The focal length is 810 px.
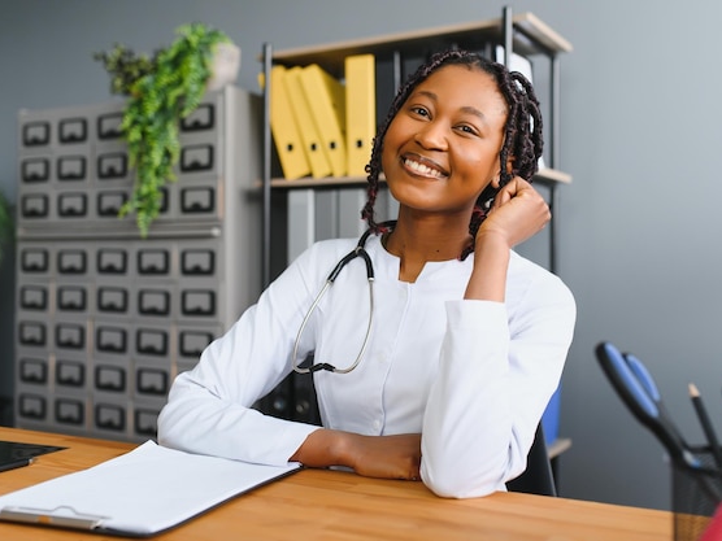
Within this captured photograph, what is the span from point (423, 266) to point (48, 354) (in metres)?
2.22

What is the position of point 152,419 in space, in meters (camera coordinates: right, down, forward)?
(-0.75, 0.53, 2.89)

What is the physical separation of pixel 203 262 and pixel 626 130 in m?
1.48

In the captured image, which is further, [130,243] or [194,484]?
[130,243]

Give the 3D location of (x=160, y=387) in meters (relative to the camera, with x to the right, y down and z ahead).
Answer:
(-0.71, 0.41, 2.86)

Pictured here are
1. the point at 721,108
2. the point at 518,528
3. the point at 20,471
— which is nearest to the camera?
the point at 518,528

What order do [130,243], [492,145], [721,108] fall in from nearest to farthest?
[492,145] < [721,108] < [130,243]

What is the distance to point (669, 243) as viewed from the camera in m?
2.57

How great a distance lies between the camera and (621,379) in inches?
22.9

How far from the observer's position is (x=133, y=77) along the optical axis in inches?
113

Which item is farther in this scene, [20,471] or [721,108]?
[721,108]

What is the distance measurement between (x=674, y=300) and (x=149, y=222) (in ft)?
5.88

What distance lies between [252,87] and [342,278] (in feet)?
6.76

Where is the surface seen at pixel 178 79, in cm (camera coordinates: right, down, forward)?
(-62, -65, 276)

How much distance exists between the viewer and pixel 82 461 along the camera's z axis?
1.07 meters

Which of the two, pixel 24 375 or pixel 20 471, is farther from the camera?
pixel 24 375

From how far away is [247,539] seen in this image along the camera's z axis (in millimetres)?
752

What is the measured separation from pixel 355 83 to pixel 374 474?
5.64ft

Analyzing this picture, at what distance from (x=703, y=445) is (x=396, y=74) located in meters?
2.07

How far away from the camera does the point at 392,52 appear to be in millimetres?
2561

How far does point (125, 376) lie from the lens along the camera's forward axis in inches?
116

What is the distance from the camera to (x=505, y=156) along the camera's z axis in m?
1.34

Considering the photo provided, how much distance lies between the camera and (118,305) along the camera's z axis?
9.75ft
